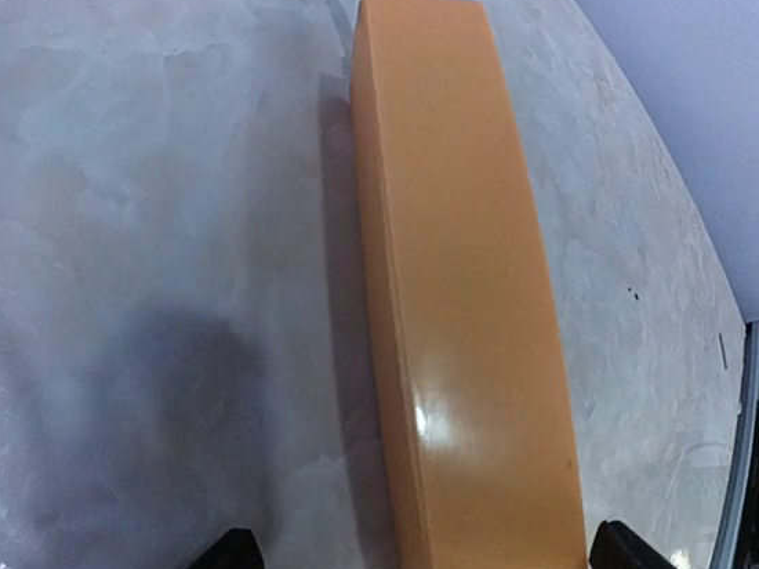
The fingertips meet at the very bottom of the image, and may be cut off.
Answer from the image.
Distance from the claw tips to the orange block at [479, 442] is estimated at 3.3 cm.
